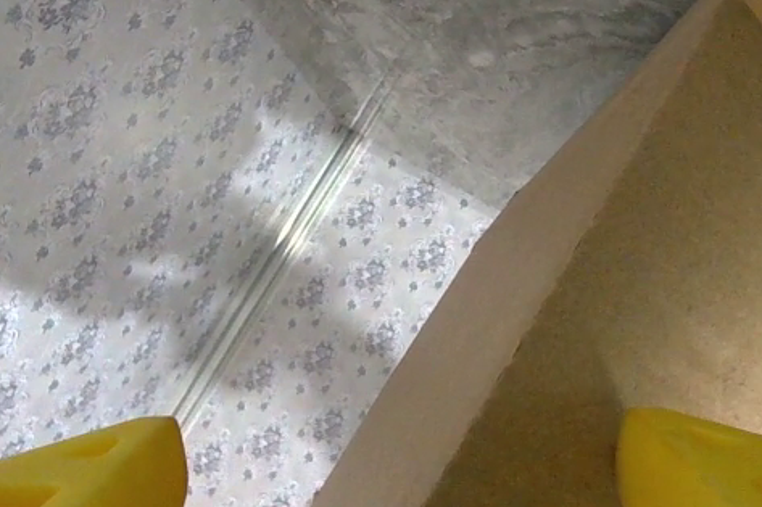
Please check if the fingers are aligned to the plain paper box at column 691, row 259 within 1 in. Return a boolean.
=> False
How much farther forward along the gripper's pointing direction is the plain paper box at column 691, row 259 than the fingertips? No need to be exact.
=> Roughly 2 cm ahead of the tips.
